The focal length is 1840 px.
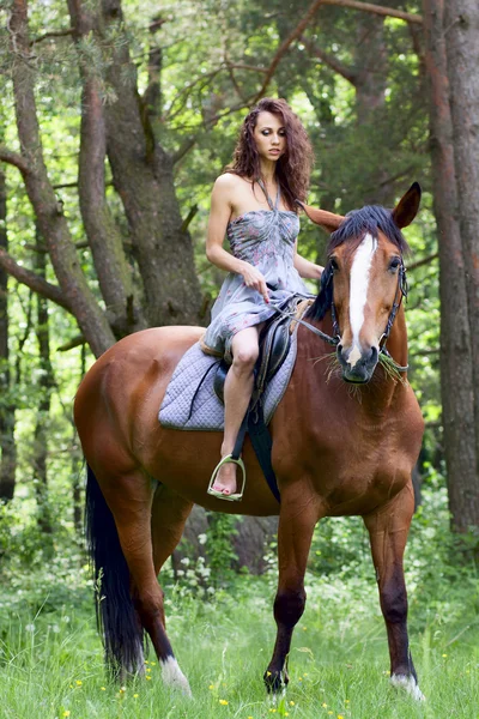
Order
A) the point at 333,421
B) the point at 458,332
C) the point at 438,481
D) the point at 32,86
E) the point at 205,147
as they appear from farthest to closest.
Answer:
1. the point at 438,481
2. the point at 205,147
3. the point at 458,332
4. the point at 32,86
5. the point at 333,421

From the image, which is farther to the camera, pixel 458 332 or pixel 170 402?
pixel 458 332

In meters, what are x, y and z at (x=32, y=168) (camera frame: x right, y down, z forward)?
(-1.93, -1.78, 17.15)

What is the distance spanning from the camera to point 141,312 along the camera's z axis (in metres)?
20.0

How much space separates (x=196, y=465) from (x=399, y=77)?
55.3 ft

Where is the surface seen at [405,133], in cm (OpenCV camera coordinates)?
(226, -307, 2500)

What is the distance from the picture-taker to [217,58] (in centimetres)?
2605

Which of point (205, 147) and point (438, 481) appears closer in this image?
point (205, 147)

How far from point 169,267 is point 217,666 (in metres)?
11.2

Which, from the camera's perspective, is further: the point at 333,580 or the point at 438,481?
the point at 438,481

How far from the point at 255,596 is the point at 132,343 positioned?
25.6ft

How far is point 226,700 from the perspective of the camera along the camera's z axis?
849cm

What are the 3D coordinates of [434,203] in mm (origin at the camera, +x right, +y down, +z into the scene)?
(1958, -1572, 18475)

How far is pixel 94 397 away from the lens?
11.6m

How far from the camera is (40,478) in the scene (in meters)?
32.9

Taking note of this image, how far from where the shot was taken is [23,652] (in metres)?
9.09

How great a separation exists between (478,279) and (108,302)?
531 centimetres

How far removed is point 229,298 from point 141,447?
1329 mm

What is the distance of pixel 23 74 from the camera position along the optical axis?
12334mm

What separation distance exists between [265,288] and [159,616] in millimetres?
2464

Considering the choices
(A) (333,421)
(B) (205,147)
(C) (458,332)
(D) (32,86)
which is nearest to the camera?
(A) (333,421)

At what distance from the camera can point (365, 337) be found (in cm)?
751

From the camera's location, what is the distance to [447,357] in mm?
19219
